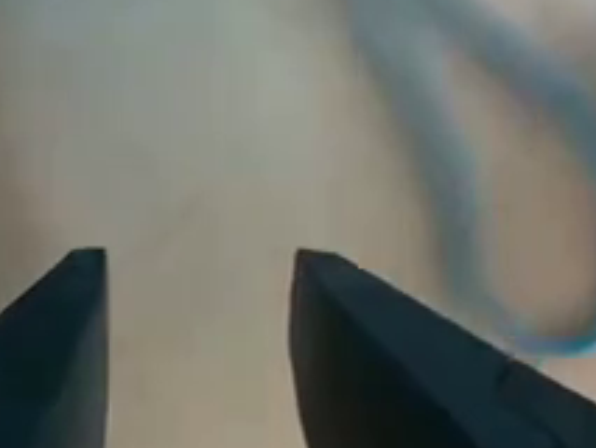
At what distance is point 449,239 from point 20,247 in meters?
0.069

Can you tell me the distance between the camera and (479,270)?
0.157m

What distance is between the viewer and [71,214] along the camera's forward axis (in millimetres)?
135

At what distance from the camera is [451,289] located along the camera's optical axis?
15.4 centimetres

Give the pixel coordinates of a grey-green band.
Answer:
[499, 63]

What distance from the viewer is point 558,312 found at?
0.160 metres

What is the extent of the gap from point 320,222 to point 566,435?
0.264ft

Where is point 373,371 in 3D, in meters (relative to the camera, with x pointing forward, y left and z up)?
(0.087, -0.006, -0.013)

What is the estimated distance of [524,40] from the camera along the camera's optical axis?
0.547 ft

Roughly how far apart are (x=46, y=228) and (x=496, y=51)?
8.4cm

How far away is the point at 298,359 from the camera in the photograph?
0.370ft

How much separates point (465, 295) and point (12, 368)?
96 mm

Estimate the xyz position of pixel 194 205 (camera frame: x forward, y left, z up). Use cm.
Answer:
(14.2, 1.6, 0.3)

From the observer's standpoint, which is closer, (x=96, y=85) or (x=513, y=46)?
(x=96, y=85)

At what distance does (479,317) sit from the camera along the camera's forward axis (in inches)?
6.12

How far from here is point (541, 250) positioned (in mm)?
161

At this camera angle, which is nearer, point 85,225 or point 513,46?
point 85,225
